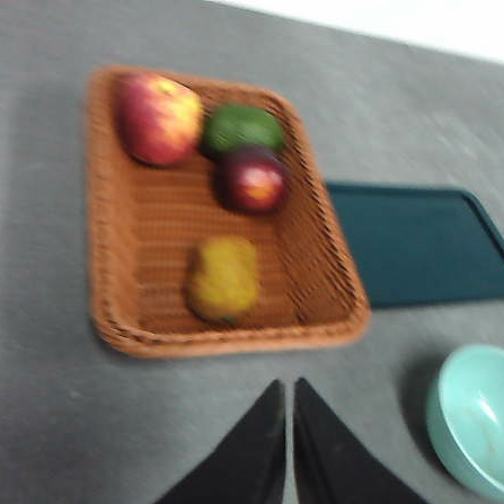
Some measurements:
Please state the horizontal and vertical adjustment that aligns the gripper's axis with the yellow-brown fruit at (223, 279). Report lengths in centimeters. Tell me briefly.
Move the gripper 4.9 centimeters left and 6.4 centimeters down.
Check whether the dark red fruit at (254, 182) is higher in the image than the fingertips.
Yes.
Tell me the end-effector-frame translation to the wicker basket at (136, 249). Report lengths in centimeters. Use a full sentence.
It's 12.4 centimeters left, 5.7 centimeters down and 28.7 centimeters forward in the gripper's frame.
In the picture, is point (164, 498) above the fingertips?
No.
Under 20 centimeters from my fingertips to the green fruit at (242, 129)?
no
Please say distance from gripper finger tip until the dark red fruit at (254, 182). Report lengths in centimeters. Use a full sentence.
The distance separating the dark red fruit at (254, 182) from the fingertips is 33.5 centimeters.
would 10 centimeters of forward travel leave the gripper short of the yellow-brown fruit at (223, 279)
yes
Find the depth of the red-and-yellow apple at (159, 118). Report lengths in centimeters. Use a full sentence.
The camera sees the red-and-yellow apple at (159, 118) at a depth of 43.1 centimeters.
